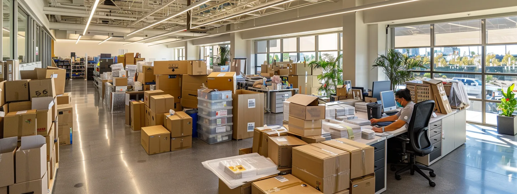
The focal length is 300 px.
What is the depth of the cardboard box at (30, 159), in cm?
232.0
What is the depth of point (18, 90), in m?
2.95
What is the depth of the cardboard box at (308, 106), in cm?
276.4
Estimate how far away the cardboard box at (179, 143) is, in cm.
456.6
